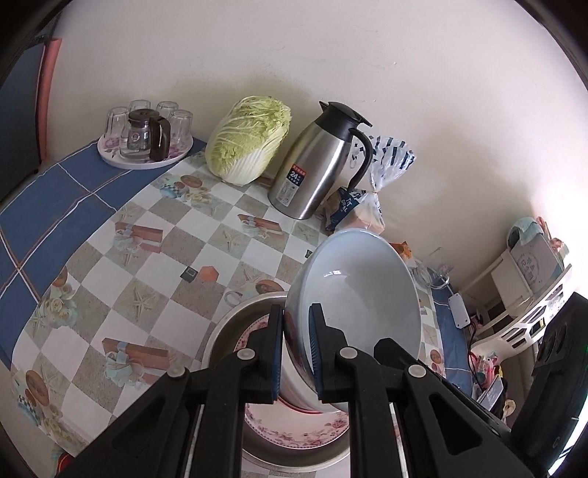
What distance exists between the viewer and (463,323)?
1.815 ft

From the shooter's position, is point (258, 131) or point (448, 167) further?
point (448, 167)

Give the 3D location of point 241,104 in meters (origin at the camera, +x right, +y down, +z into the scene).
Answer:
(-0.104, -0.299, 0.376)

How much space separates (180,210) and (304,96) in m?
0.397

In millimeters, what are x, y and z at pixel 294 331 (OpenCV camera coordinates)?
(1, 36, 99)

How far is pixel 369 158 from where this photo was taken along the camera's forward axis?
411 mm

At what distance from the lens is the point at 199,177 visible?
468mm

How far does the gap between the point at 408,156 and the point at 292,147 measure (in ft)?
0.822

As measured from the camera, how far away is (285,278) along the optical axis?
401 mm

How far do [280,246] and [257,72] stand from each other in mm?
448

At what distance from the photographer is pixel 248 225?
0.442 m

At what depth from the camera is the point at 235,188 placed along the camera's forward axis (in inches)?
19.74

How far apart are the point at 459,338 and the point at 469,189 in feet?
1.533

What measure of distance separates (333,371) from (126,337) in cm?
27.6

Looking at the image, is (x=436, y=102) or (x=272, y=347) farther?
(x=436, y=102)

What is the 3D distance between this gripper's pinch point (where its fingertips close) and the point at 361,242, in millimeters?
66

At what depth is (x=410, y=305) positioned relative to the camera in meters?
0.157

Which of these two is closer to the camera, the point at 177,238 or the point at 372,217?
the point at 177,238

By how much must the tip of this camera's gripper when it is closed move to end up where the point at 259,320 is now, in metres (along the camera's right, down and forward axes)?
(-0.040, 0.046, 0.131)

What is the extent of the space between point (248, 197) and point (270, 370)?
471 mm

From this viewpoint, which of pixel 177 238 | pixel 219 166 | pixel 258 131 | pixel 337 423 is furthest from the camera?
pixel 219 166

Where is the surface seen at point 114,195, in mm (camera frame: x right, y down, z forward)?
(-347, -112, 326)

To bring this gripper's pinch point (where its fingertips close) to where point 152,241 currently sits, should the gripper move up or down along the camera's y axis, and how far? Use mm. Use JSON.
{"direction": "up", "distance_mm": 53}

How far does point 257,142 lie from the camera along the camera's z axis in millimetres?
404

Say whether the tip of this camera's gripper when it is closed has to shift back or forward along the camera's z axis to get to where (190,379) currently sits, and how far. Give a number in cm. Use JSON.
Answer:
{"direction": "back", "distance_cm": 6.6}

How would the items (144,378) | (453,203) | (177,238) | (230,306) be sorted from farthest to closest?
1. (453,203)
2. (177,238)
3. (230,306)
4. (144,378)

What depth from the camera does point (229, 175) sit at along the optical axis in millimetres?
461
